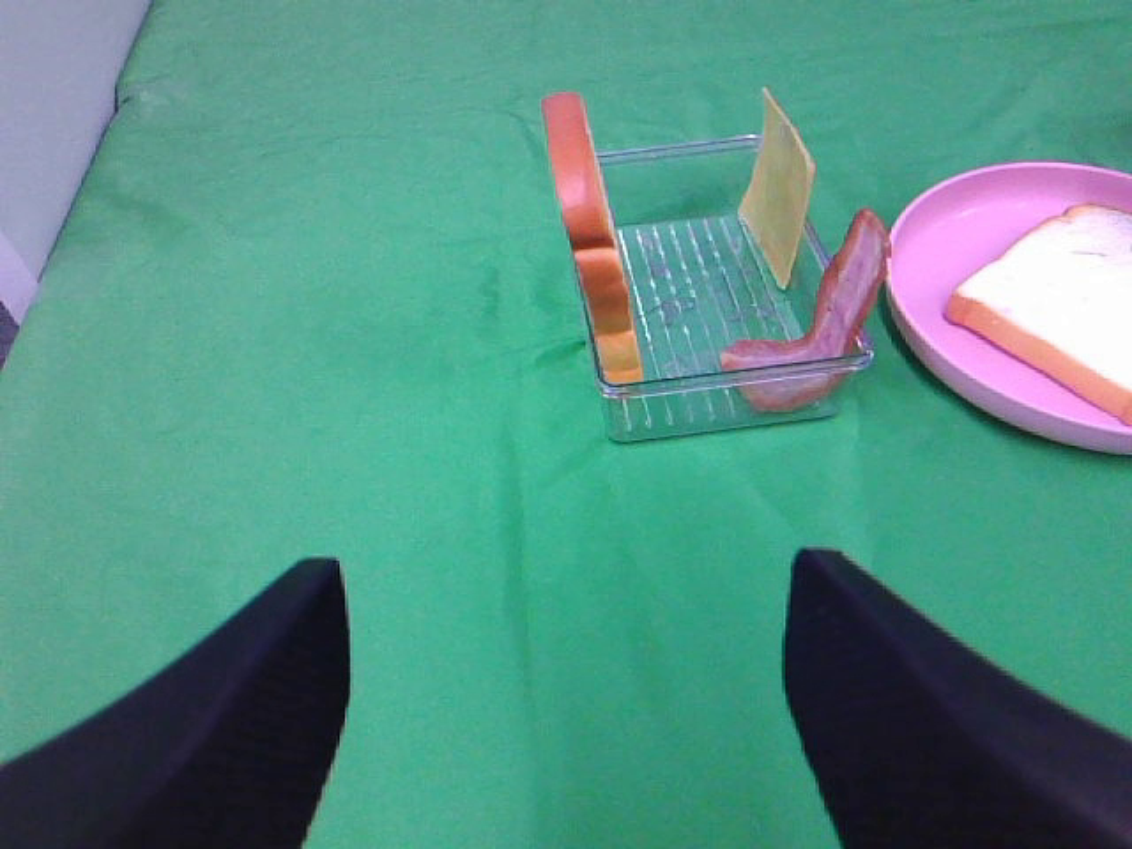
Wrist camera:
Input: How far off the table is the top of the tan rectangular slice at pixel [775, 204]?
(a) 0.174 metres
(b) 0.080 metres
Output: b
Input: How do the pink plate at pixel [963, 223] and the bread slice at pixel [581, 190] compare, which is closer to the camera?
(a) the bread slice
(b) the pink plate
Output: a
